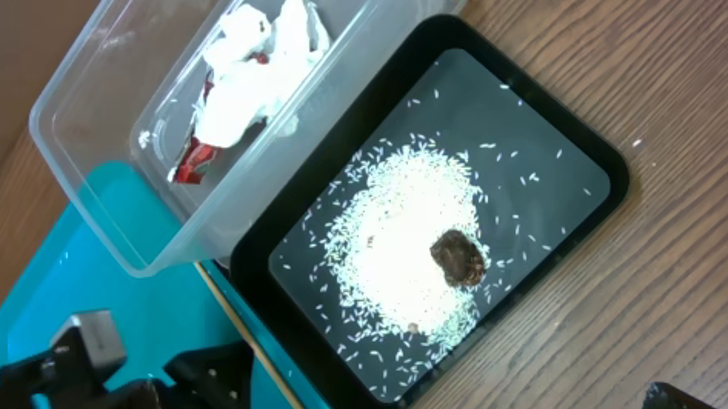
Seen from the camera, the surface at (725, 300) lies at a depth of 30.2 centimeters.
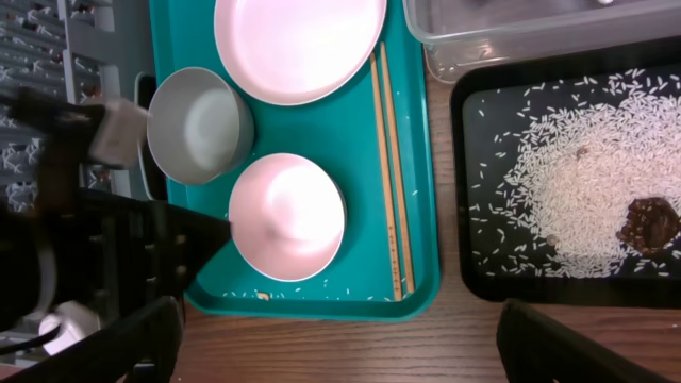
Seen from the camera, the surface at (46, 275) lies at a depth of 18.0 centimeters.
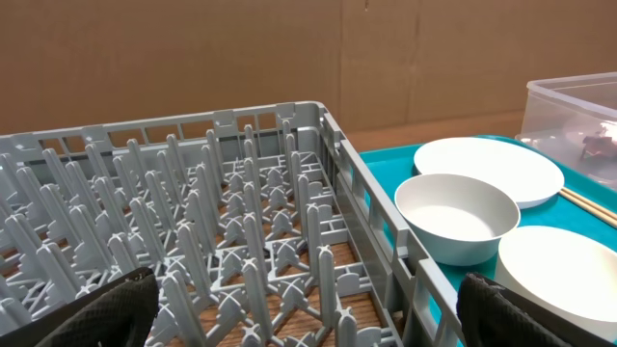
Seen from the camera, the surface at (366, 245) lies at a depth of 29.0 centimeters.
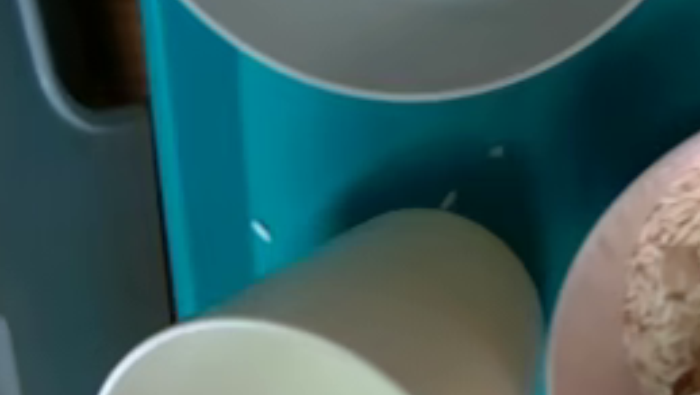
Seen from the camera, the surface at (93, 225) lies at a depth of 22.8 centimeters.
